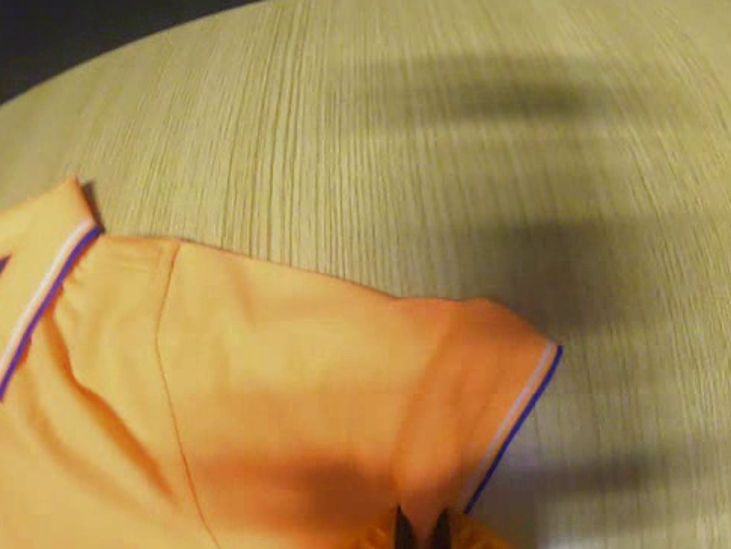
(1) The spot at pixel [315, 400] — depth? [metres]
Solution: approx. 0.152 m
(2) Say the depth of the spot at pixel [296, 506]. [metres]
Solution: approx. 0.137 m
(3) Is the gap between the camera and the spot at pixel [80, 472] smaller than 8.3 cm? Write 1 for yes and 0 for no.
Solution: 0
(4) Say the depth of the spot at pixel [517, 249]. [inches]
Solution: approx. 6.2 in
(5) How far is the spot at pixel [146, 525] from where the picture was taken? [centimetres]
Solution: approx. 14.1 cm
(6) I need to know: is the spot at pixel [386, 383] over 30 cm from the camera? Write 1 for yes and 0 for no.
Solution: 0
